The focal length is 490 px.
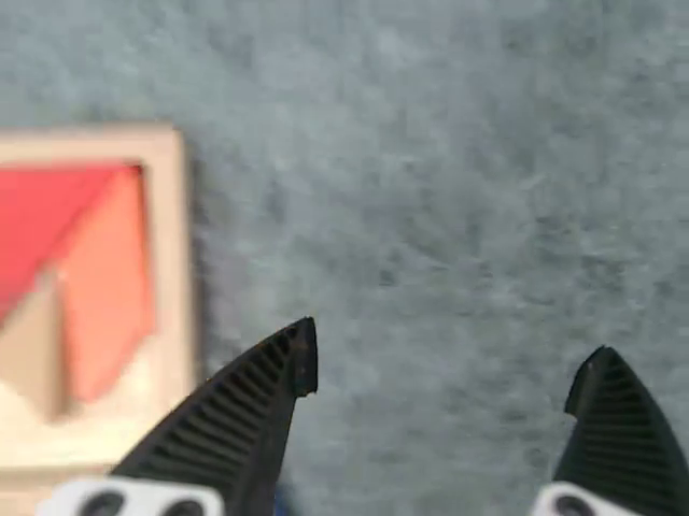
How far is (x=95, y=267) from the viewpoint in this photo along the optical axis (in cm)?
15.4

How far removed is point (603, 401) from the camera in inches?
3.86

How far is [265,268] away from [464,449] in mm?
90

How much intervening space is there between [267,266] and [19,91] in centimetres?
9.6

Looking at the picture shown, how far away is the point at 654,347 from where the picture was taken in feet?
0.529

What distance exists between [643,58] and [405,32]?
75 mm

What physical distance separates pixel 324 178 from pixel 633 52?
10.5 centimetres

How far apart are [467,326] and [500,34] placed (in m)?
0.093

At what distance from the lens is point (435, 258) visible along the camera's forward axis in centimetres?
16.0

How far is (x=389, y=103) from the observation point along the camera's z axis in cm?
15.5

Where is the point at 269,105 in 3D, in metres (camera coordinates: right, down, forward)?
(-0.022, -0.047, 0.156)

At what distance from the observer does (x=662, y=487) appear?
7.8cm

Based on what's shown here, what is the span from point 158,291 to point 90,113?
61 millimetres

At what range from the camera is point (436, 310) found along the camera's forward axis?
0.531 ft

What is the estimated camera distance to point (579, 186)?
0.157 m

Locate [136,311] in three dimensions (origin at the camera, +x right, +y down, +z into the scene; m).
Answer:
(-0.065, 0.019, 0.157)

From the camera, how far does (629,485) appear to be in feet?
0.259

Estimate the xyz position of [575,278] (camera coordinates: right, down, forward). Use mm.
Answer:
(77, 9, 160)
